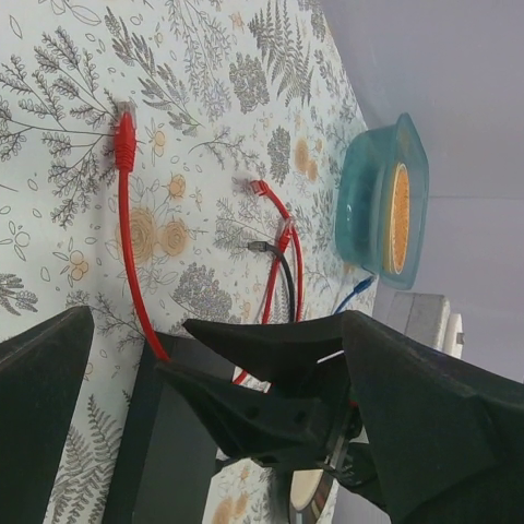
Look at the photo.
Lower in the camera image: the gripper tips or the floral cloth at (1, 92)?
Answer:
the gripper tips
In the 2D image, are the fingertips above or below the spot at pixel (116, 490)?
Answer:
above
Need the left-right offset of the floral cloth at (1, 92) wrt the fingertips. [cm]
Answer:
left 10.6 cm
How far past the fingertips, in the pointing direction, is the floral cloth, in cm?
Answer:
about 11.5 cm
